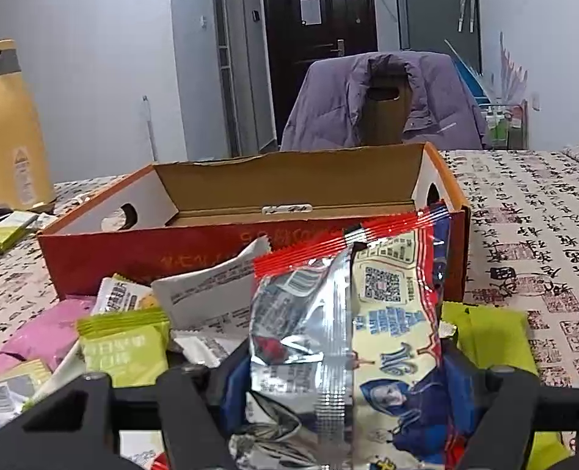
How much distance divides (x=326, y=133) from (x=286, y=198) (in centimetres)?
80.9

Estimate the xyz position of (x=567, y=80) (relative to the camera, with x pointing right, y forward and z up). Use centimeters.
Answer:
(97.3, 133.7, 56.3)

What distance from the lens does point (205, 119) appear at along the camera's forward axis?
128.50 inches

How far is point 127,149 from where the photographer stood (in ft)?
9.827

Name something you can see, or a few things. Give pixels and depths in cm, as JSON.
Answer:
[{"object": "red-edged foil packet", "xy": [353, 337], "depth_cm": 13.2}, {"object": "cardboard box", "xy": [250, 185], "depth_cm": 52.0}]

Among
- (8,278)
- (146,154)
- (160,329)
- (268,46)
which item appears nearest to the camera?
(160,329)

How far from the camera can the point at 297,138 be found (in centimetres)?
133.2

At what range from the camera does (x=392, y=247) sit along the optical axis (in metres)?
0.168

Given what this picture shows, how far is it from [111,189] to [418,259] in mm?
369

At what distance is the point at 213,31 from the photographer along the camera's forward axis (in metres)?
3.373

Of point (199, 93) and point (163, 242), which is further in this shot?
point (199, 93)

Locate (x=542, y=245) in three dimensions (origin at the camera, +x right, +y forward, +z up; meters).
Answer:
(0.223, 0.359, -0.009)

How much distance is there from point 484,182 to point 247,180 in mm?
304

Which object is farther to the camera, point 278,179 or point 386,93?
point 386,93

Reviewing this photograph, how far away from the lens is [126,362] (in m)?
0.208

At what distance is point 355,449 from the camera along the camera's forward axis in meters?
0.111

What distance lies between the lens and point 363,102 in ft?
4.066

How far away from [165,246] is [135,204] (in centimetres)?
19.2
